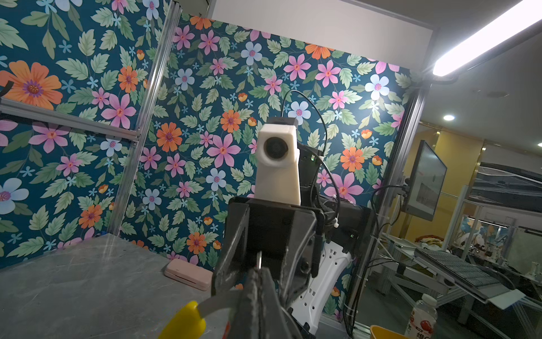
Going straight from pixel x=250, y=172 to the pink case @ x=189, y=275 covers 41.0 cm.
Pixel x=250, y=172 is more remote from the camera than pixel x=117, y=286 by 22.6 cm.
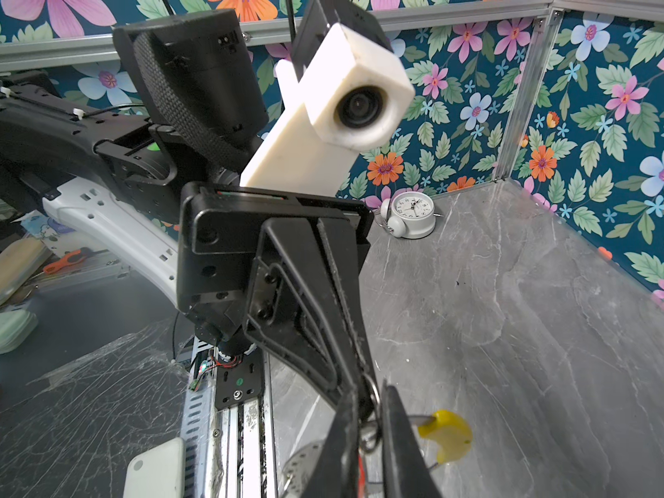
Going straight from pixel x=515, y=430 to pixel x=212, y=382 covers 46.0 cm.
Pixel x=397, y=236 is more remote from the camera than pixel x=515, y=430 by 28.7 cm.
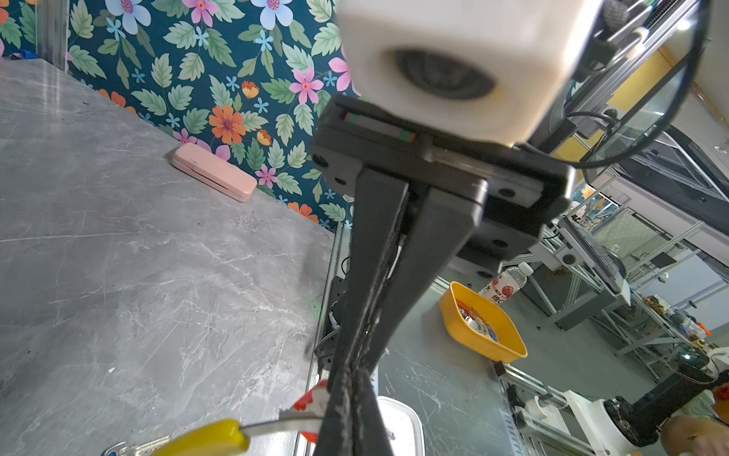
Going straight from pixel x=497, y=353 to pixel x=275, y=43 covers 86.4 cm.
